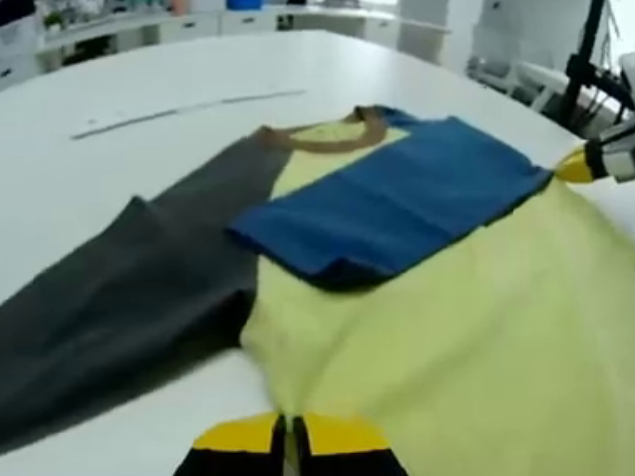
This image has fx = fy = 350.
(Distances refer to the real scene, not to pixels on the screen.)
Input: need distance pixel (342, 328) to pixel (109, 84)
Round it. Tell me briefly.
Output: Around 55 cm, point to point.
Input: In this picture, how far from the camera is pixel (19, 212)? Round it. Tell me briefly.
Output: I'd estimate 20 cm.
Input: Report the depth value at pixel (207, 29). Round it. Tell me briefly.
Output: I'd estimate 188 cm.
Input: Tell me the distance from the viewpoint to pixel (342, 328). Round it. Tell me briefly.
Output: I'd estimate 15 cm.
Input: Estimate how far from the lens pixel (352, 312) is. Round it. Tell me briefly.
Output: 16 cm.
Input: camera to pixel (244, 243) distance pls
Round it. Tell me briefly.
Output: It's about 19 cm away.
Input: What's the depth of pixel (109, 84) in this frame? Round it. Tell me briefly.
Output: Looks like 46 cm.
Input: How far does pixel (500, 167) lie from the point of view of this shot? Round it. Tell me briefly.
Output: It's roughly 29 cm from the lens.
